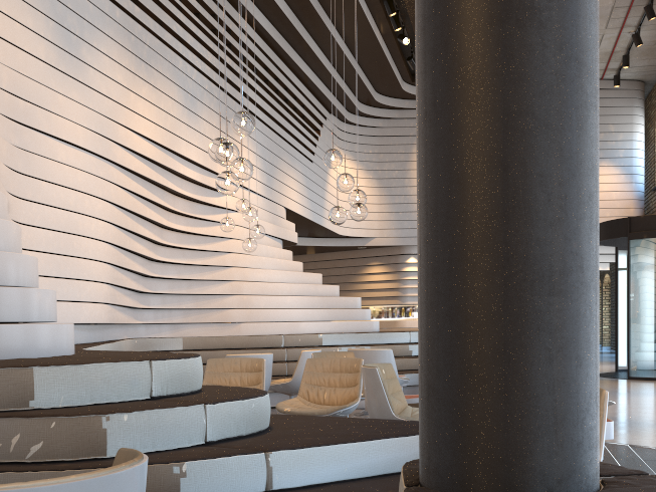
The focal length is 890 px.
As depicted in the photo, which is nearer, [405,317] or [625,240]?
[625,240]

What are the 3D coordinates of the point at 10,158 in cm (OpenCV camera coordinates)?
(-220, -61, 619)

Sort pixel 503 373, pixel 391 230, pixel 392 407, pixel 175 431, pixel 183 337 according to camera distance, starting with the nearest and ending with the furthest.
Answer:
pixel 503 373 < pixel 175 431 < pixel 392 407 < pixel 183 337 < pixel 391 230

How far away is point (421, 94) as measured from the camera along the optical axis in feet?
6.23

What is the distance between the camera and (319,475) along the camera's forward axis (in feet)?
11.8

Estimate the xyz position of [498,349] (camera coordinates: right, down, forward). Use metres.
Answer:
(0.33, 0.20, 1.72)

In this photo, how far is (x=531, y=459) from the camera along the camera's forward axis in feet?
5.56

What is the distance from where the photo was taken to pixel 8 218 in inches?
198

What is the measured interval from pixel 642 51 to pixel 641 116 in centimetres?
235

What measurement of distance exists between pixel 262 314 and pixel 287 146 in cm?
362

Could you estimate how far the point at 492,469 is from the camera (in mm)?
1703

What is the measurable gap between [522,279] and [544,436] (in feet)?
1.01

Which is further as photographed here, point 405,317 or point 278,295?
point 405,317

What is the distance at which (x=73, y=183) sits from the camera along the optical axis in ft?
23.5

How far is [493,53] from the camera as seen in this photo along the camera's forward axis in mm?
1771

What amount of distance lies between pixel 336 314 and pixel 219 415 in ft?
29.9

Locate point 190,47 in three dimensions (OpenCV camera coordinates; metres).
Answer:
(-1.54, -2.19, 10.20)

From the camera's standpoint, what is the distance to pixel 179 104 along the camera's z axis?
9.65 metres

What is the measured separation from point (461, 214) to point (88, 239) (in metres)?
6.05

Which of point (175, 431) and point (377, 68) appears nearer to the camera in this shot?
point (175, 431)

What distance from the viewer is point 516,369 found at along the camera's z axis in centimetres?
171

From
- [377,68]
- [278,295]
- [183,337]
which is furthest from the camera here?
[377,68]

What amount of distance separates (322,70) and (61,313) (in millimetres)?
9863
